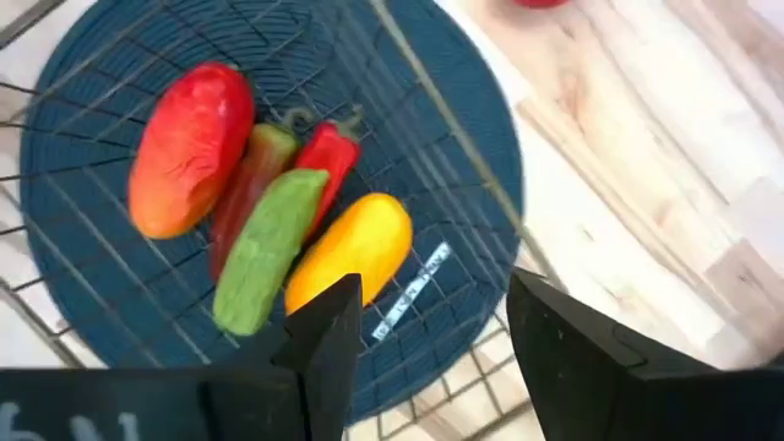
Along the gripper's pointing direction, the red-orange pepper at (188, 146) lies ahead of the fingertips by 0.133 m.
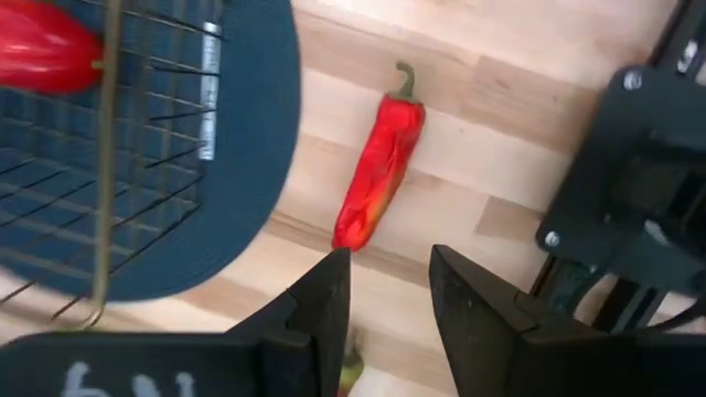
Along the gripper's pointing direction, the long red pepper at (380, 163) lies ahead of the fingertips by 0.128 m.
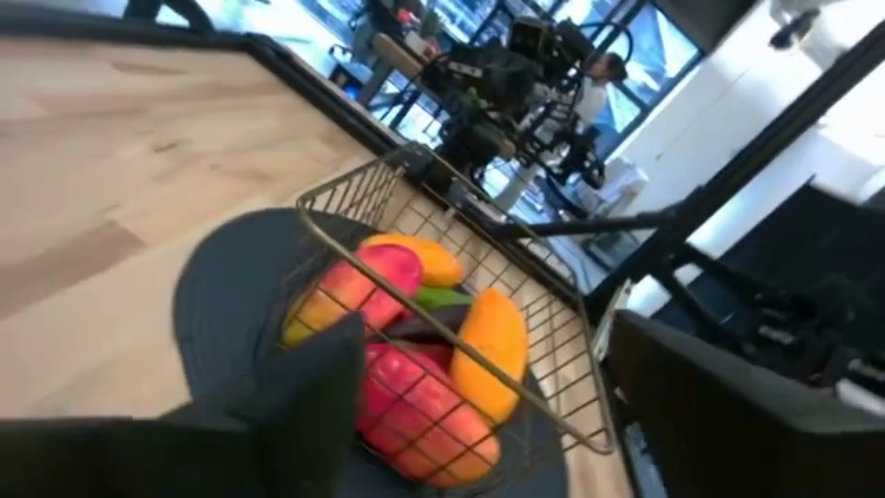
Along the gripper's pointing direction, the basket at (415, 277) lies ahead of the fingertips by 0.231 m.
